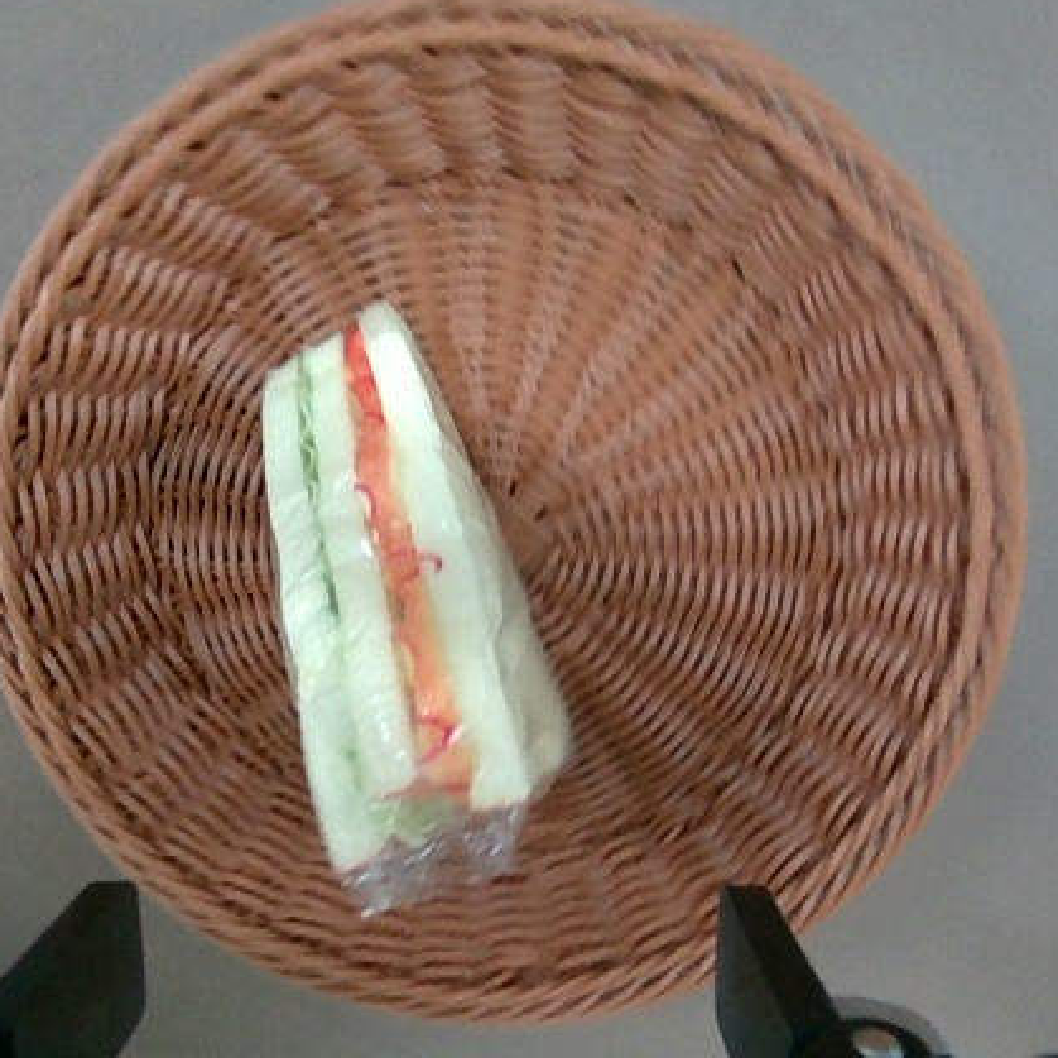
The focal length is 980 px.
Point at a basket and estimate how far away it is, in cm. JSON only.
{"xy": [781, 470], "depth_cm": 29.9}
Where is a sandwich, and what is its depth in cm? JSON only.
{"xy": [402, 599], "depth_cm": 23.0}
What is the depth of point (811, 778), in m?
0.302
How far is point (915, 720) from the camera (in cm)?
27.7
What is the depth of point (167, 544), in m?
0.316
